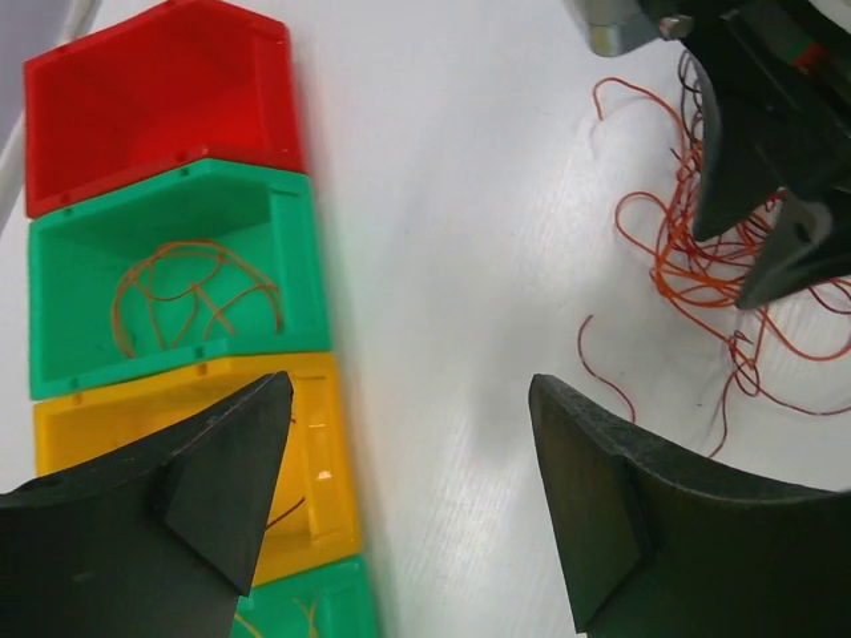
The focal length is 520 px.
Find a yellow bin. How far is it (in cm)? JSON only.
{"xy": [326, 439], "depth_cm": 30.8}
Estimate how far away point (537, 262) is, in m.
0.33
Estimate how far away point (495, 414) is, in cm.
32.0
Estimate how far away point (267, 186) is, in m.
0.33
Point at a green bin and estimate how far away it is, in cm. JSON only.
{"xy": [253, 219], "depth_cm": 36.6}
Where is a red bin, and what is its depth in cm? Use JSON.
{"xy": [160, 93], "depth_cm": 39.5}
